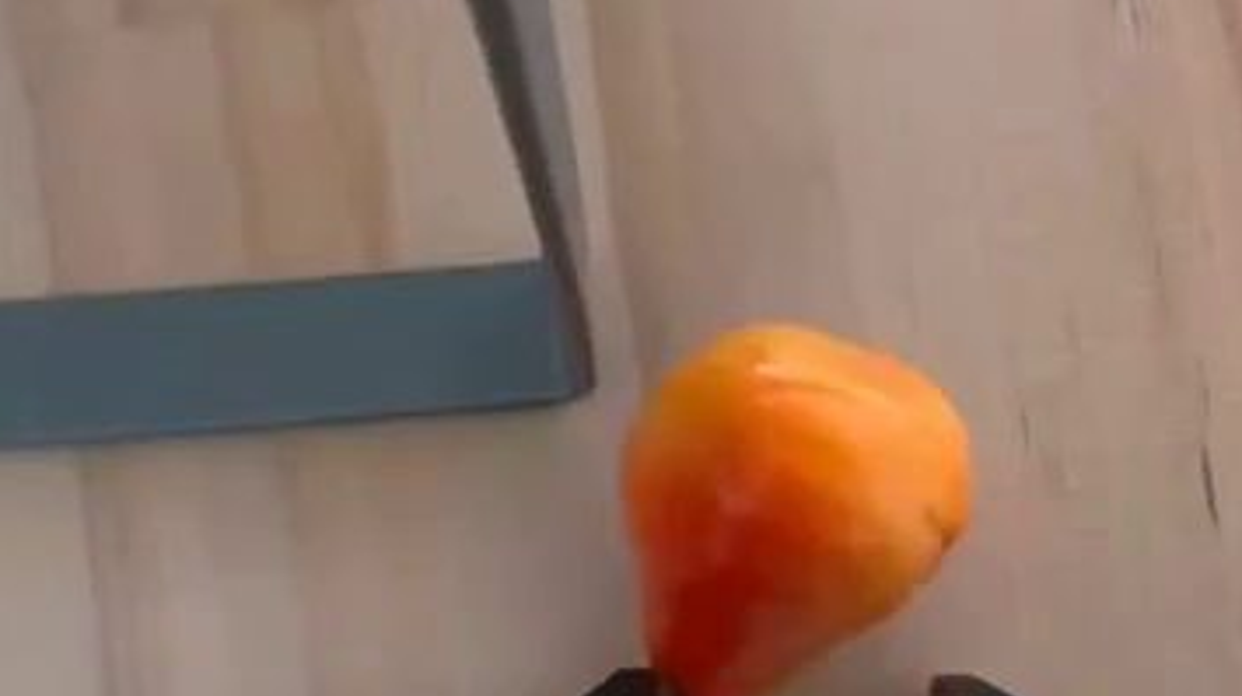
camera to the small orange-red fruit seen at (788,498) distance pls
9.4 cm.
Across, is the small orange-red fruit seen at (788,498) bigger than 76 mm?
Nope.
